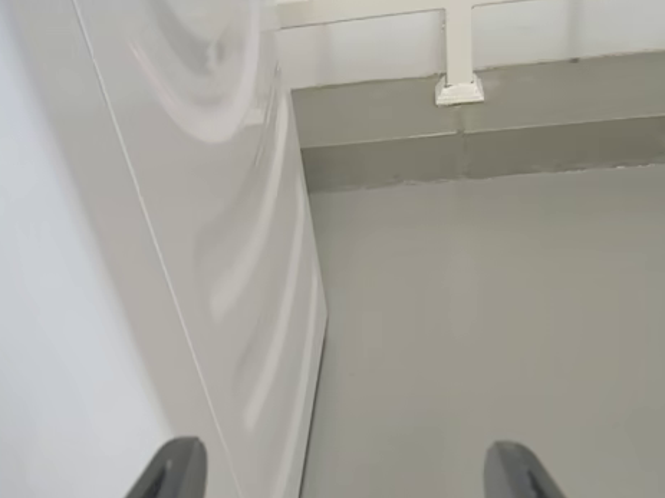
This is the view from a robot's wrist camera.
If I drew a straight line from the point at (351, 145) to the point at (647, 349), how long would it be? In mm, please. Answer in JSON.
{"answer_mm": 468}

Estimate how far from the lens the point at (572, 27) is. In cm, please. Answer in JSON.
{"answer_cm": 108.3}

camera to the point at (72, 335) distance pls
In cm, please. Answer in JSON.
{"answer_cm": 28.5}

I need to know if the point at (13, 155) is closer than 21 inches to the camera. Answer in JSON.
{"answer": true}

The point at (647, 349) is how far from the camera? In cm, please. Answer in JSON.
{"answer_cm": 65.5}

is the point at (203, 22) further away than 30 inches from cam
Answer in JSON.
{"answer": false}

